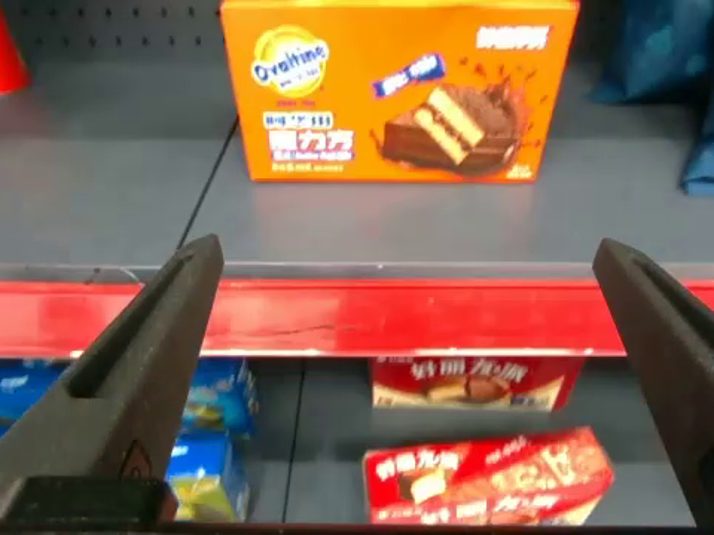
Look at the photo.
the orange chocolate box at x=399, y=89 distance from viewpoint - 27.2 centimetres
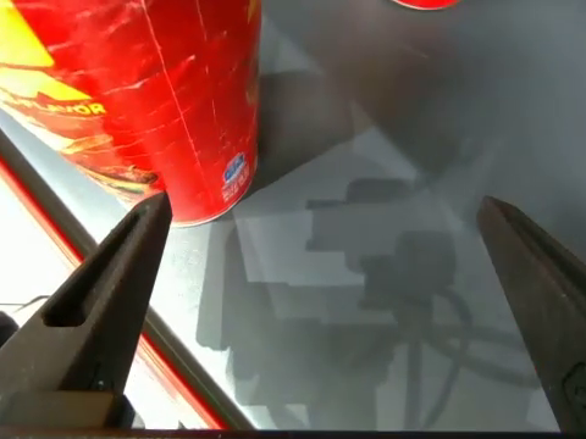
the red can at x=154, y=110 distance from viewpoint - 8.9 centimetres
